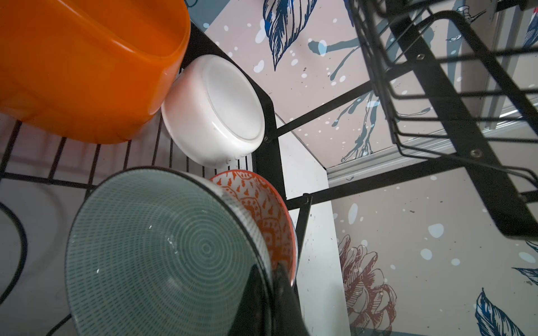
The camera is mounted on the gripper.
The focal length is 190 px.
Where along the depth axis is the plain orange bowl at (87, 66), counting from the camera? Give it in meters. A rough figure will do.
0.09 meters
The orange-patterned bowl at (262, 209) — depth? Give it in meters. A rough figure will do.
0.15 meters
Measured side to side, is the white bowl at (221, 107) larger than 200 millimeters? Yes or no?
no
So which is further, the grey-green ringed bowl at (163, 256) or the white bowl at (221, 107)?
the white bowl
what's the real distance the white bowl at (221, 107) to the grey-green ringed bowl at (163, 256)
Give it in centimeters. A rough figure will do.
12 centimeters
